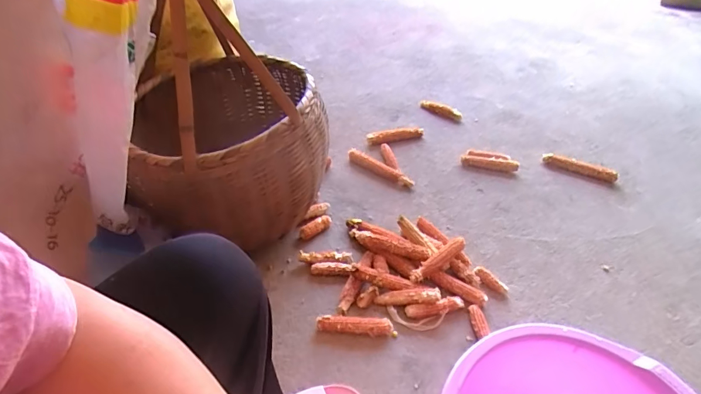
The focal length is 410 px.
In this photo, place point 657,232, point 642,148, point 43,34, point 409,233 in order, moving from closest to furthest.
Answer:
point 43,34 → point 409,233 → point 657,232 → point 642,148

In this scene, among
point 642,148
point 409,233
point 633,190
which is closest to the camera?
point 409,233

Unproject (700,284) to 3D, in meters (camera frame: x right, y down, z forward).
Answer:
(0.775, 0.194, 0.916)

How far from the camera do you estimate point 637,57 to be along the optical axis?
1.787 m

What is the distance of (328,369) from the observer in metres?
0.732

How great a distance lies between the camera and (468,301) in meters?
0.835

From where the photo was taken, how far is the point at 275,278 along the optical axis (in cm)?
87.3

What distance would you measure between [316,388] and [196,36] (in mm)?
739

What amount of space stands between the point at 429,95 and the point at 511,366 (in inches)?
40.06

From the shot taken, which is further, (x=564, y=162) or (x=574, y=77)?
(x=574, y=77)

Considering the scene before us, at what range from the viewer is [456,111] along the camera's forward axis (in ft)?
4.428

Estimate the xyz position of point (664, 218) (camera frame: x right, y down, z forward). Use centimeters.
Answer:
(80.9, 5.7, 106.6)

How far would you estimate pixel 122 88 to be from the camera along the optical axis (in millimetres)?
496

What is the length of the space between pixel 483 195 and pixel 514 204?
0.264ft

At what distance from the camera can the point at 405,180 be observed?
3.565 ft

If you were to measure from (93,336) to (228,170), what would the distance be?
42.3 centimetres

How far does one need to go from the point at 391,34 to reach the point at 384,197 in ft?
3.259

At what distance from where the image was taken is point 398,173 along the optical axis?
1.095m

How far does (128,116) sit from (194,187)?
16.4cm

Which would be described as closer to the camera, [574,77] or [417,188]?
[417,188]

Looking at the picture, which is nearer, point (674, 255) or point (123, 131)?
point (123, 131)

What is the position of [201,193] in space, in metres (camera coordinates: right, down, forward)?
(-0.245, -0.005, 0.680)

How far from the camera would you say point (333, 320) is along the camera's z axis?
0.774 meters
